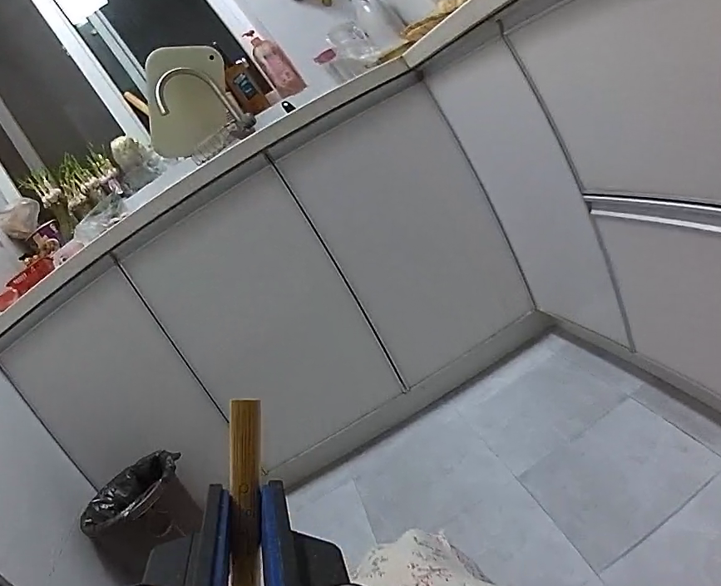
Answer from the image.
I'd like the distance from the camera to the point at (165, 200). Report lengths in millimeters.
Approximately 1018 millimeters.
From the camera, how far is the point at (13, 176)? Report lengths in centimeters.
Approximately 151.9 centimeters.
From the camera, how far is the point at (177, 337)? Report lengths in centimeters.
Approximately 108.4 centimeters.
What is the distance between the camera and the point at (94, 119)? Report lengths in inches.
Approximately 61.5 inches.
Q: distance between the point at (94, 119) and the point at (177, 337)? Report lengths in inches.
Approximately 39.8 inches.
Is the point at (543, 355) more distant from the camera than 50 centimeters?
Yes.
